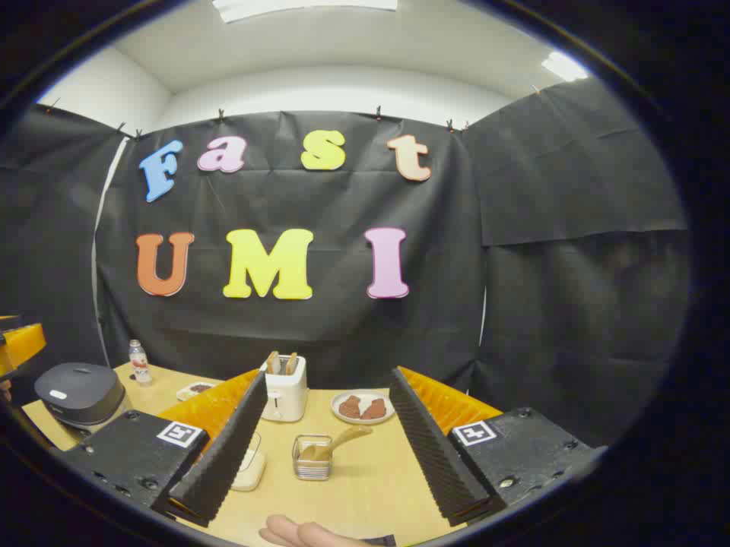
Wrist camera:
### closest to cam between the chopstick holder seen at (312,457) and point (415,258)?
The chopstick holder seen at (312,457)

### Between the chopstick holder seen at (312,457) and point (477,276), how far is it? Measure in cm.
About 97.1 cm

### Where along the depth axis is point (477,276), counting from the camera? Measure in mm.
About 1004 mm

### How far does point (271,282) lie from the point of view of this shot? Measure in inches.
About 34.6 in

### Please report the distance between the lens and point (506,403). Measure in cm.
About 74.2 cm

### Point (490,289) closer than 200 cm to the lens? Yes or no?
Yes

